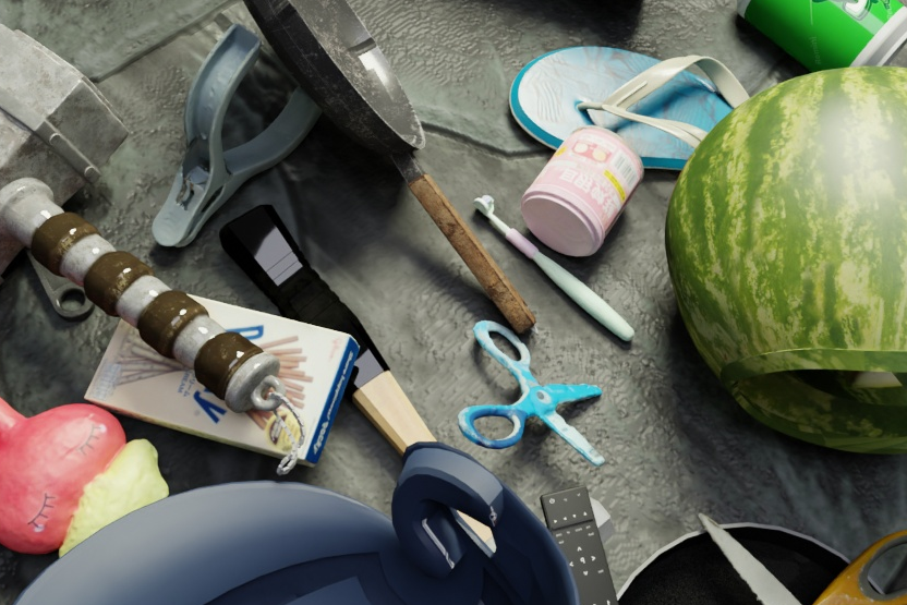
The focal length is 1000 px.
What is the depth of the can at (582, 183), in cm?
73.9
